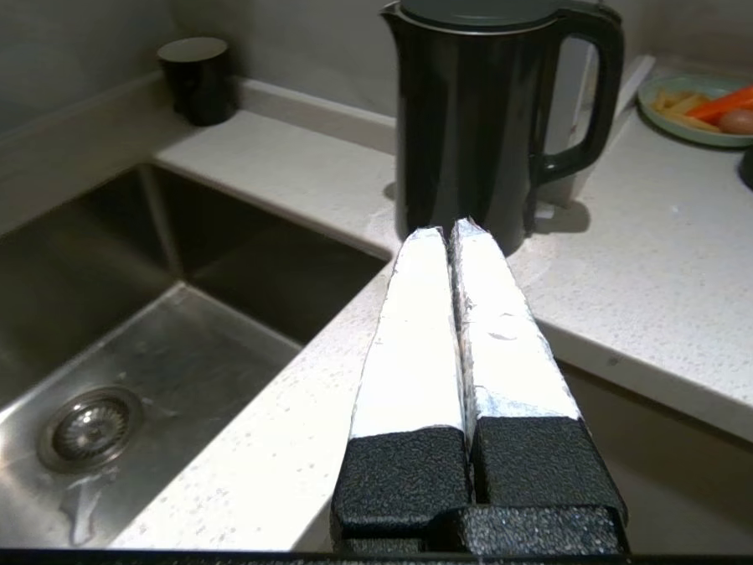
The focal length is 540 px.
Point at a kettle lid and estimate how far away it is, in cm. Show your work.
Position in the image: (461, 4)
Opposite edges: (399, 5), (556, 5)
Apparent size = 556 − 399 = 157 px
Physical size ≈ 12.4 cm
Depth = focal length × physical size ÷ apparent size = 540 × 12.4 ÷ 157 = 42.6 cm
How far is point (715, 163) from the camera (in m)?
0.676
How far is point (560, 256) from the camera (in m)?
0.547
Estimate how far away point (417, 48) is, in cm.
42.5
